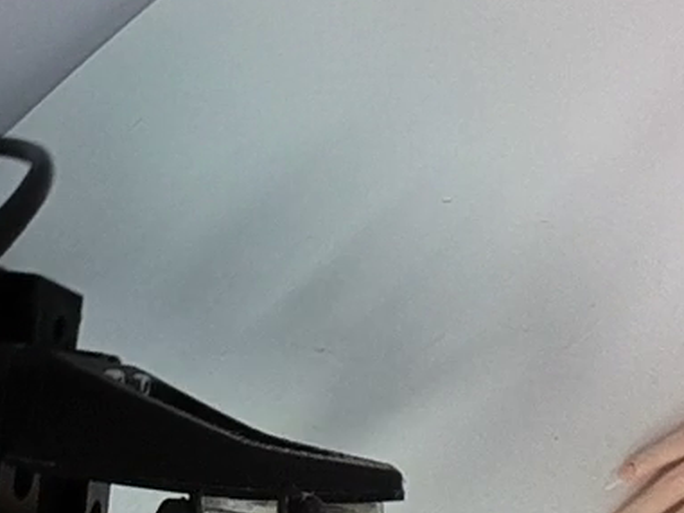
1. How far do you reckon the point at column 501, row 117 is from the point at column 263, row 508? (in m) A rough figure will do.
0.34m.
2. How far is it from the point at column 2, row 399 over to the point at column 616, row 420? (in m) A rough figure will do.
0.30m.
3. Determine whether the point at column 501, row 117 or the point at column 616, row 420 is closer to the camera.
The point at column 616, row 420.
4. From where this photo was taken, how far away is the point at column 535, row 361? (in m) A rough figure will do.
0.33m.
